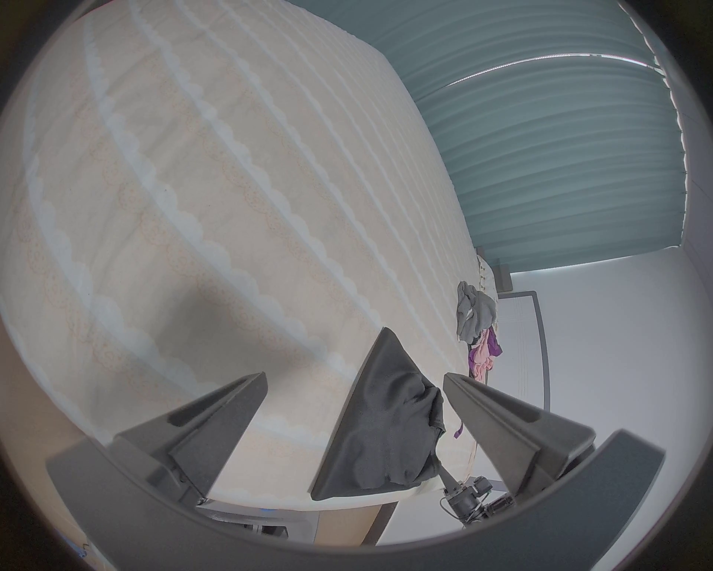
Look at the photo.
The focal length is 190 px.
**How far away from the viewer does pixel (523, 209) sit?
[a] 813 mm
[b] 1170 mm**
b

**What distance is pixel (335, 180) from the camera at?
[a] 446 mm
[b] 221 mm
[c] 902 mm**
b

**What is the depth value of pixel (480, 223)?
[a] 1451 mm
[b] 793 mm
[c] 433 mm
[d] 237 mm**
a

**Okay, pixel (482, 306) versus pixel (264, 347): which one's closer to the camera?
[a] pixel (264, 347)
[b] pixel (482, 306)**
a

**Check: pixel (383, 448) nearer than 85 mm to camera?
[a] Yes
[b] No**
b

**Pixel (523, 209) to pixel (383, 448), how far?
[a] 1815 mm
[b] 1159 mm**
a

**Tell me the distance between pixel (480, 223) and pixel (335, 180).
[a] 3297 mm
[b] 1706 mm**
b

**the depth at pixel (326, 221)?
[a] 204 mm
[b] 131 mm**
a

